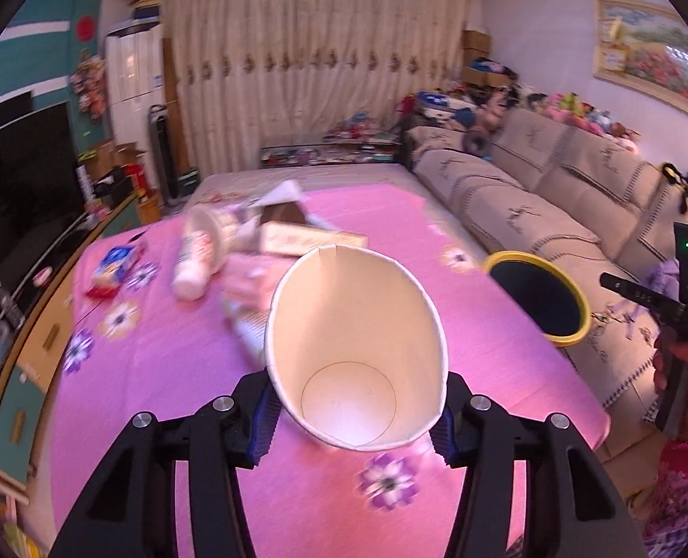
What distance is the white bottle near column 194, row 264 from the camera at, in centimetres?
about 31.0 cm
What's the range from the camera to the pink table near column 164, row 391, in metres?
about 0.220 m
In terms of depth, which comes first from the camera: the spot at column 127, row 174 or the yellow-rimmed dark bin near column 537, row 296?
the yellow-rimmed dark bin near column 537, row 296
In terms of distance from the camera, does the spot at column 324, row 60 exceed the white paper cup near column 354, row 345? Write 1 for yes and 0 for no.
1
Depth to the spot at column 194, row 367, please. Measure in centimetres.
about 24.6 cm
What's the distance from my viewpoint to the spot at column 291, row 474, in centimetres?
about 17.8 cm
